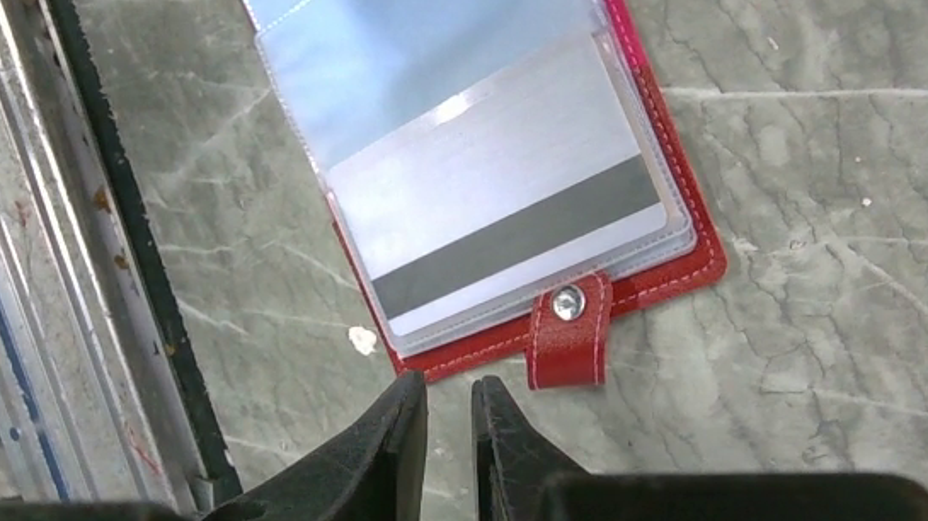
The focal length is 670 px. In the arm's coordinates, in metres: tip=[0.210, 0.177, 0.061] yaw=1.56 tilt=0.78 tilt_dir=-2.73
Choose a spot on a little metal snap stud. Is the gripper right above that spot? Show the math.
Little metal snap stud: pixel (569, 302)
Going straight down, the gripper lands at: (524, 335)
Gap right in the picture ≈ 0.015 m
Gap up in the picture ≈ 0.012 m
Picture right, in the arm's axes = (cos(yaw), sin(yaw)) = (cos(1.56), sin(1.56)) = (0.011, 1.000)
Picture up, in the arm's axes = (-sin(yaw), cos(yaw)) = (-1.000, 0.011)
Move = gap right · picture right + gap up · picture up = 0.015 · (0.011, 1.000) + 0.012 · (-1.000, 0.011) = (-0.012, 0.015) m
Goal = tip + move = (0.210, 0.177) + (-0.012, 0.015) = (0.198, 0.192) m
Distance to move = √((-0.012)² + 0.015²) = 0.019 m
Lined up (within 0.02 m)? 0.019 < 0.02, so yes
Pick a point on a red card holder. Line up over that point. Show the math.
Red card holder: pixel (566, 348)
Going straight down, the gripper lands at: (524, 335)
Gap right in the picture ≈ 0.015 m
Gap up in the picture ≈ 0.000 m
Picture right, in the arm's axes = (cos(yaw), sin(yaw)) = (cos(1.56), sin(1.56)) = (0.011, 1.000)
Picture up, in the arm's axes = (-sin(yaw), cos(yaw)) = (-1.000, 0.011)
Move = gap right · picture right + gap up · picture up = 0.015 · (0.011, 1.000) + 0.000 · (-1.000, 0.011) = (0.000, 0.015) m
Goal = tip + move = (0.210, 0.177) + (0.000, 0.015) = (0.210, 0.192) m
Distance to move = √(0.000² + 0.015²) = 0.015 m
Lined up already (within 0.02 m)? 0.015 < 0.02, so yes
